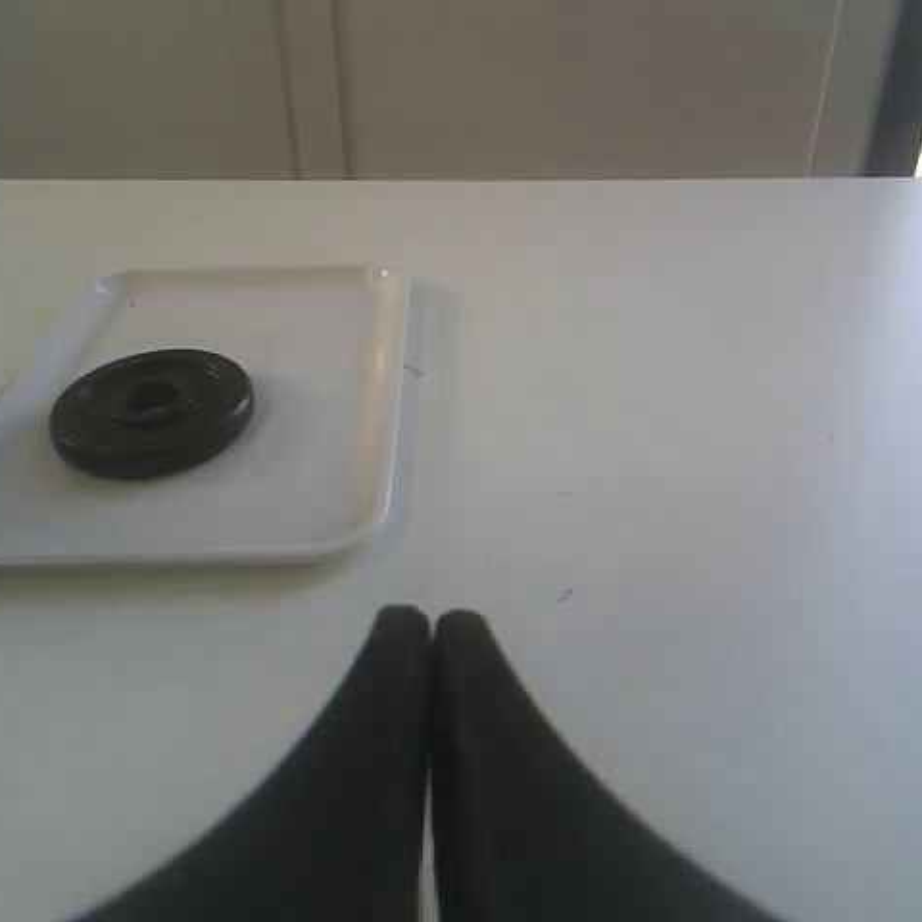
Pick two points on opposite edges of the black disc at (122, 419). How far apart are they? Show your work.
Actual span ~ 8.8 cm
Endpoints: (51, 434), (253, 394)
Apparent span = sqrt((253 - 51)**2 + (434 - 394)**2) = 206 px
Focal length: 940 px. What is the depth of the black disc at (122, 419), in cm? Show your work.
Depth = focal length * actual span / apparent span = 940 * 8.8 / 206 = 40.2 cm
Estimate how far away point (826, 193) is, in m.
0.623
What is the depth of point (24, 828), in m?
0.274
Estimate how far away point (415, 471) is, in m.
0.404
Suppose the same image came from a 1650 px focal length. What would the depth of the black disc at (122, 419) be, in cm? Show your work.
Depth = focal length * actual span / apparent span = 1650 * 8.8 / 206 = 70.5 cm
